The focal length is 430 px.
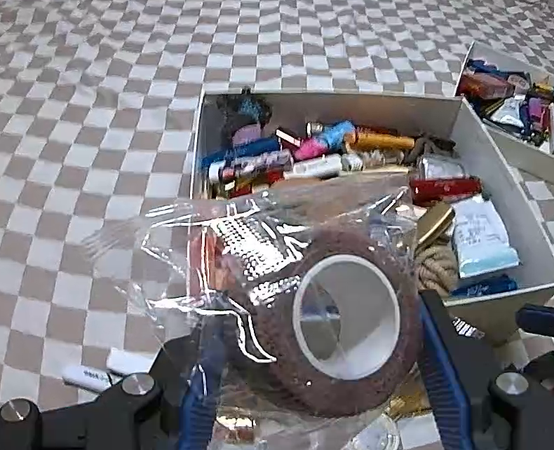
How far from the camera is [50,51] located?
2.040ft

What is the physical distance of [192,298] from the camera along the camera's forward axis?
93mm

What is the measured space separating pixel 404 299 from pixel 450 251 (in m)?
0.26

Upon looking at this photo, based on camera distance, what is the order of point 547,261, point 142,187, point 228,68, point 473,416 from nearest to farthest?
point 473,416 → point 547,261 → point 142,187 → point 228,68

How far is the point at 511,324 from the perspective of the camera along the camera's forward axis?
0.36m

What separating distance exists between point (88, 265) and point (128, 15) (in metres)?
0.55

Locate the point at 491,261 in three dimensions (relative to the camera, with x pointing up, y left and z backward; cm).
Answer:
(-3.6, -19.0, -34.9)

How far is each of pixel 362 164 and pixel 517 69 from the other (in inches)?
19.98

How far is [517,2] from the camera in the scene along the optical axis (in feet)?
3.14

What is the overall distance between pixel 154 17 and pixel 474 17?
72.8 centimetres

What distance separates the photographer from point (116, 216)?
0.46 metres

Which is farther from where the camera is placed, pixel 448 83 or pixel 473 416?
pixel 448 83

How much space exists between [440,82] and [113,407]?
2.380ft

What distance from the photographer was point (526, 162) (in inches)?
21.63

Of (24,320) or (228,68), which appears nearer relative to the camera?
(24,320)

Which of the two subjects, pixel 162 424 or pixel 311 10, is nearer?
pixel 162 424

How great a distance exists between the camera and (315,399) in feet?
0.28

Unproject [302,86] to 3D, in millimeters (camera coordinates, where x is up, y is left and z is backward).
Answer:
(206, -36, -618)

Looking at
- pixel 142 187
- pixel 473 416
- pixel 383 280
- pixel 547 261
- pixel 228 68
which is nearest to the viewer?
pixel 473 416

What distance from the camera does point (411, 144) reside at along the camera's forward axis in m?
0.45

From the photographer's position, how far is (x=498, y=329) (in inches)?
14.03

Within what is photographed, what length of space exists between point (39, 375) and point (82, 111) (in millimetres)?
373

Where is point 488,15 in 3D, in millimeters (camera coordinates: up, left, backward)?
(518, -519, -884)
